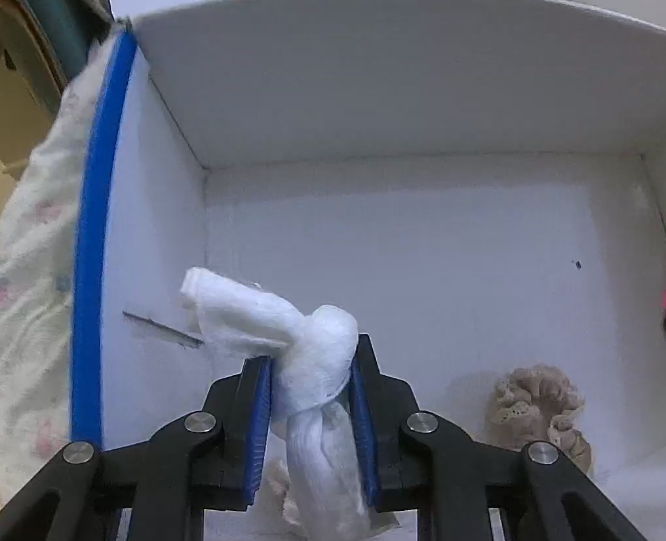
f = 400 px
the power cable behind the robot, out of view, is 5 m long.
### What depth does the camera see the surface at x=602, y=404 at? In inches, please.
7.6 in.

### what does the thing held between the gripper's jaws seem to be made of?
it looks like soft white fabric.

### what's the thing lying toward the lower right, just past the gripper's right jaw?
a crumpled beige ruffled thing, like a scrunchie

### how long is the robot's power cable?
the power cable is 5 m long.

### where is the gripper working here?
inside a white box with a blue edge

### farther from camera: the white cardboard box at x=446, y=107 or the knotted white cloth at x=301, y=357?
The white cardboard box.

